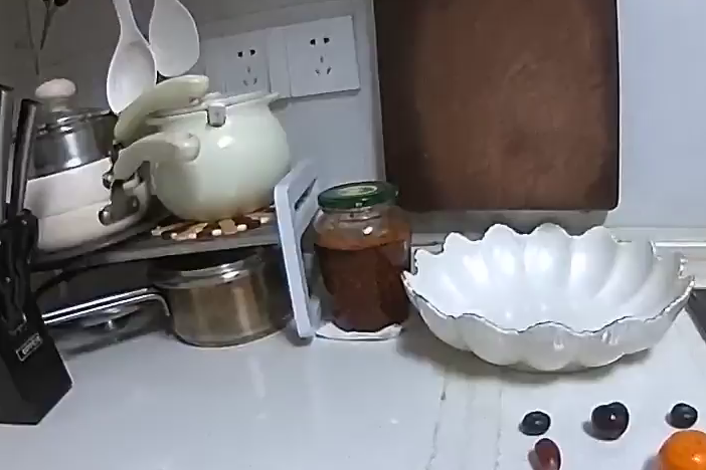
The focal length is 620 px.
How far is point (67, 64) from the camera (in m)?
0.634
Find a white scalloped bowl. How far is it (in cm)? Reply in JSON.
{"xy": [544, 299], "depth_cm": 67.7}
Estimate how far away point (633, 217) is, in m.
0.715
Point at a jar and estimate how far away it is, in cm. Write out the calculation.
Pixel: (360, 231)
Edges: (362, 182), (362, 331)
Apparent size = 331 - 182 = 149 px
Actual size: about 15.5 cm
Depth = focal length * actual size / apparent size = 620 * 15.5 / 149 = 64.5 cm
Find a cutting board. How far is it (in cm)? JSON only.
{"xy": [494, 0], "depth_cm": 60.0}
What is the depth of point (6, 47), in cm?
62.5
